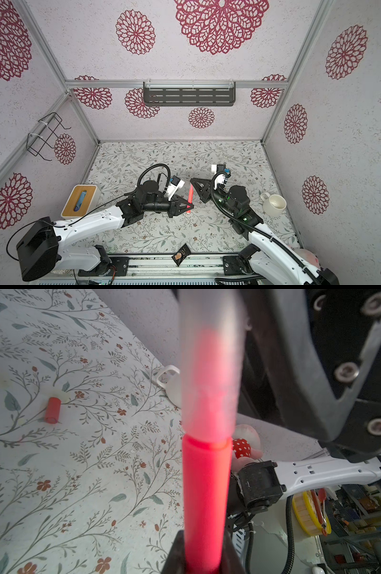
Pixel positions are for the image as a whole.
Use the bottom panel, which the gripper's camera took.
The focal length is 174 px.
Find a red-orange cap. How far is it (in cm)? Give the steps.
Pixel: (52, 410)
Edge pixels: (50, 424), (55, 397)
Span in pixels = √((55 − 50)² + (424 − 397)²) = 27 px
Actual span ≈ 4.2 cm
Distance from the camera = focal length × actual span / span in pixels = 174 × 4.2 / 27 = 27.1 cm
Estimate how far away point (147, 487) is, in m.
0.323
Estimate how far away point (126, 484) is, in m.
0.299
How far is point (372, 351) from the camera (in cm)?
6.5
